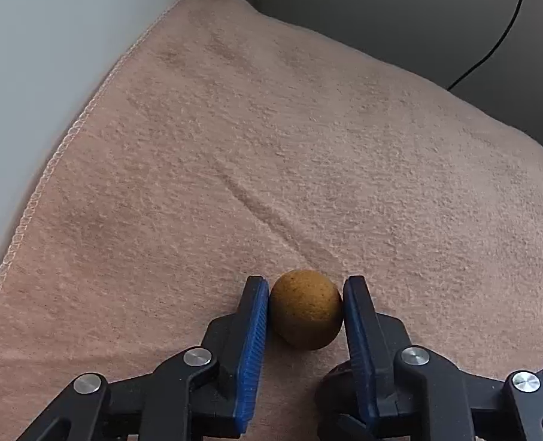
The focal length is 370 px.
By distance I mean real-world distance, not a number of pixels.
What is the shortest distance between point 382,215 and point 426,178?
42 millimetres

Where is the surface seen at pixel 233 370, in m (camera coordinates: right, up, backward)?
(-0.009, -0.033, -0.078)

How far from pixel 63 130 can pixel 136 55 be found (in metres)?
0.057

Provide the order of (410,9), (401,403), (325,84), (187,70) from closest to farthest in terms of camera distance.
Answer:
(401,403) → (187,70) → (325,84) → (410,9)

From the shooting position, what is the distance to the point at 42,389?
0.087 m

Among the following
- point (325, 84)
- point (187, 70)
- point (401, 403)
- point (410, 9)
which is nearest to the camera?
point (401, 403)

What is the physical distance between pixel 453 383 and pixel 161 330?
85 mm

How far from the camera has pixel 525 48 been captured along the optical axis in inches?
11.36

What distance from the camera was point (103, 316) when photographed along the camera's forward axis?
0.106 metres

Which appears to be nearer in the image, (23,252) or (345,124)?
(23,252)

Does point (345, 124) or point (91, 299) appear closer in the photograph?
point (91, 299)

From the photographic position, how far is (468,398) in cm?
6.7

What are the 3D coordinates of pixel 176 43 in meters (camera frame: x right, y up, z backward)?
(-0.051, 0.090, -0.171)

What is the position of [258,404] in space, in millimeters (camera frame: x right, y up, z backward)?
(-5, -59, -109)

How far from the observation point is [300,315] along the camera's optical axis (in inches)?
4.38

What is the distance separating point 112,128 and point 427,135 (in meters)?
0.169

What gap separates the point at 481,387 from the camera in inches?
2.72

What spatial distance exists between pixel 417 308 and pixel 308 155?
0.270 feet

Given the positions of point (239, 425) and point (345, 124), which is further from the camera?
point (345, 124)

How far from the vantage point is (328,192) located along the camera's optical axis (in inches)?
6.17

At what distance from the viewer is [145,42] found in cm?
16.4

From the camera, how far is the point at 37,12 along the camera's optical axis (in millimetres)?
76

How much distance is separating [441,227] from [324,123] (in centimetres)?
7.8
